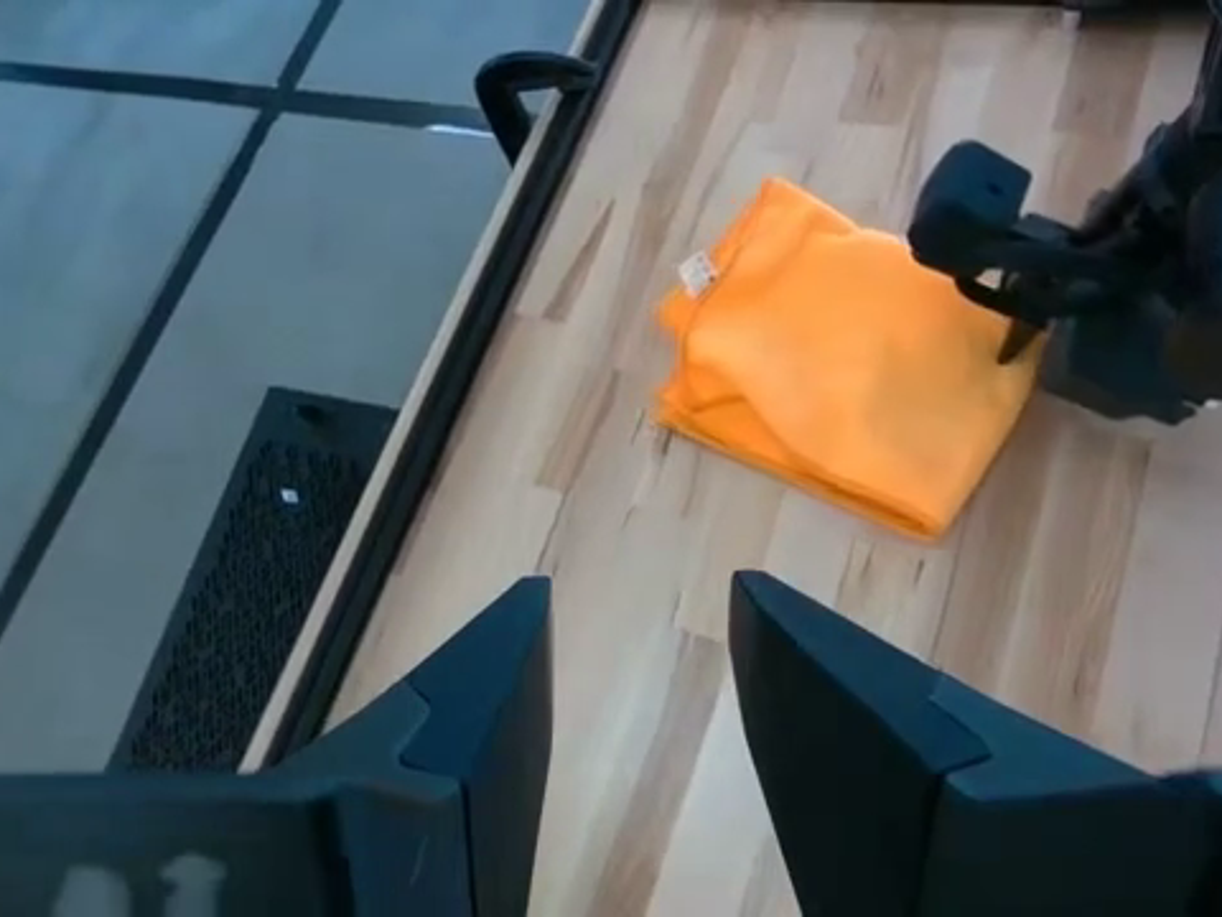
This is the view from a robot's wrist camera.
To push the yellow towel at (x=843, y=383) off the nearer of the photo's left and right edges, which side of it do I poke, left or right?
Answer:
left
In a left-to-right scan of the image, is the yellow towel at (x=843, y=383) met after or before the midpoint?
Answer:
after
